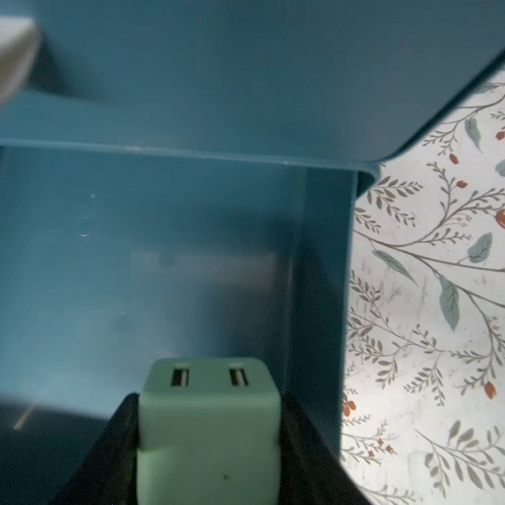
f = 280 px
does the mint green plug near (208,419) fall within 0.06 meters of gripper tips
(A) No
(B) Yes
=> B
